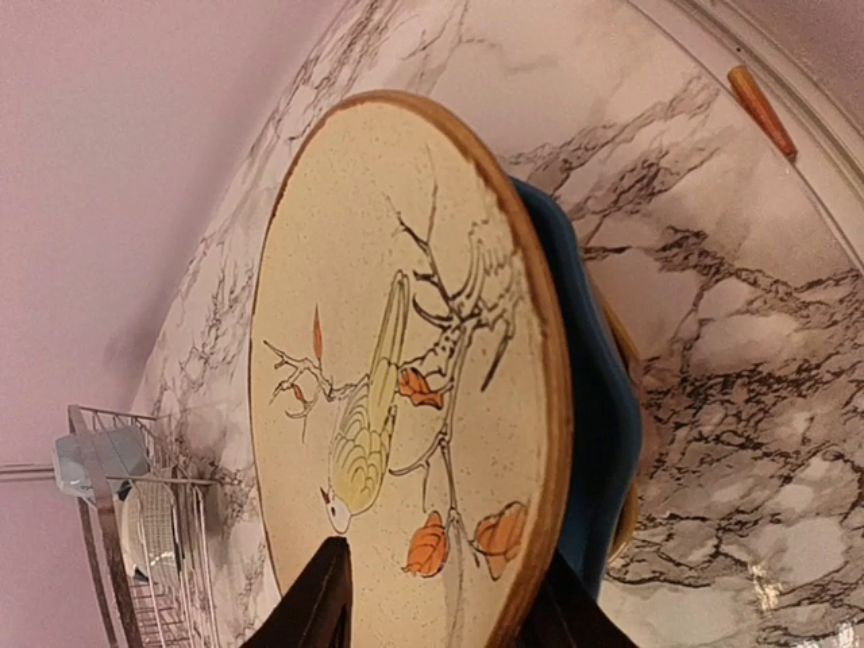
In this photo, is the blue plate at (594, 405) on the right or the left side of the gripper?
A: right
B: left
-> A
Hey, can you tell whether the mustard plate at (629, 524) is left or right of the gripper in this picture?
A: right
B: left
-> A
Quick question: up or down in the image to get the gripper away from the blue plate at (594, 405)?
A: down
B: up
-> A
